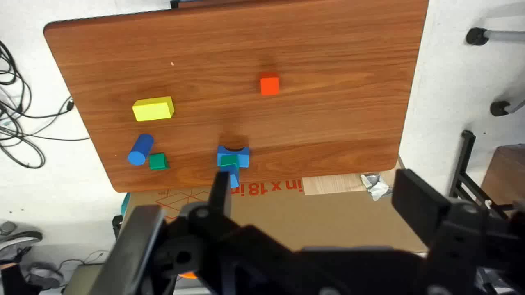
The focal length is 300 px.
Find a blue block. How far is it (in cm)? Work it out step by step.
Position in the image: (141, 150)
Edges: (133, 164), (148, 134)
Apparent span = √((148 − 133)² + (164 − 134)²) = 34 px
Actual span ≈ 6.3 cm
Distance = focal length × actual span ÷ apparent span = 300 × 6.3 ÷ 34 = 55.6 cm
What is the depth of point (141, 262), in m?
0.087
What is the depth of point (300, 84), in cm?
51.8
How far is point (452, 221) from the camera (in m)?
0.108
